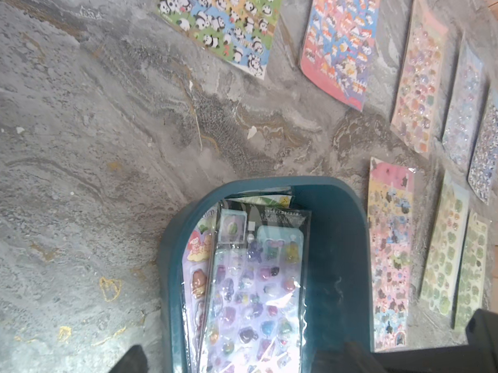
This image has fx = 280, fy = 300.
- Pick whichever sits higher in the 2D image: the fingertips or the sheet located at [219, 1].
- The sheet located at [219, 1].
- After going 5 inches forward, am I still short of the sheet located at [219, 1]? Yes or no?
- Yes.
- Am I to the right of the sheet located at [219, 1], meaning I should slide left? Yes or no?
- Yes.
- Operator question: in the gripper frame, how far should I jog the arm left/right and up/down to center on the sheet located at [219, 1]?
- Left 0.8 inches, up 4.7 inches.
